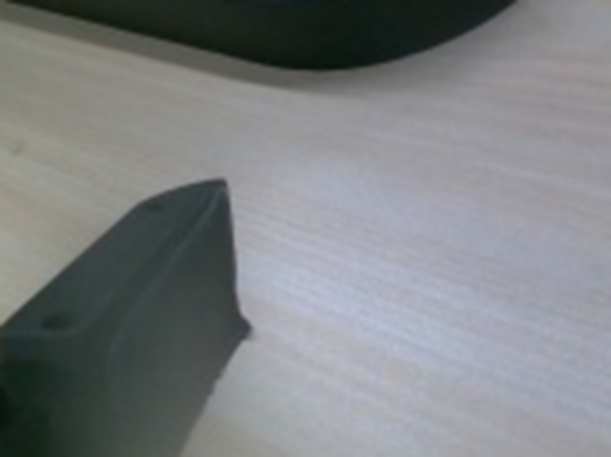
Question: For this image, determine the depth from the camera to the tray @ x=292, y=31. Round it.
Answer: Estimated at 20 cm.

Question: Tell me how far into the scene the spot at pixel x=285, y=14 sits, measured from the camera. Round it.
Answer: I'd say 20 cm.

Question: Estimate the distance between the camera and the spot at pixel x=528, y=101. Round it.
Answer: Depth: 18 cm.

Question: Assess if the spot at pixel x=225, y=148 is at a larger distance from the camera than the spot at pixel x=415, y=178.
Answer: Yes

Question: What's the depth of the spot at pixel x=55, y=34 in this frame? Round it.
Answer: It's about 28 cm away.

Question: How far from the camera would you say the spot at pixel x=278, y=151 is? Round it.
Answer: That's 21 cm.

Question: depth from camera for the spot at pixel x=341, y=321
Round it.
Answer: Its depth is about 18 cm.

